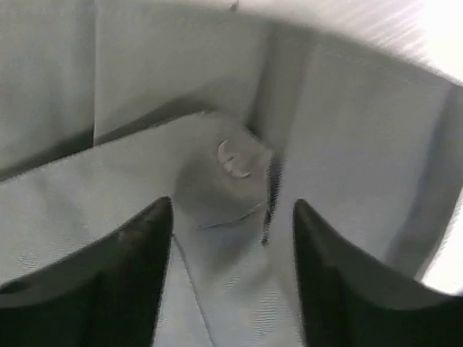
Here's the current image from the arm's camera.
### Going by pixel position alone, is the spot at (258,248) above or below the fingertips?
In the picture, the spot at (258,248) is below the fingertips.

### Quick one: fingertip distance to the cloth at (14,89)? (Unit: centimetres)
Estimated at 11.5 centimetres.

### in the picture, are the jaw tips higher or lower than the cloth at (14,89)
In the picture, the jaw tips appear lower than the cloth at (14,89).

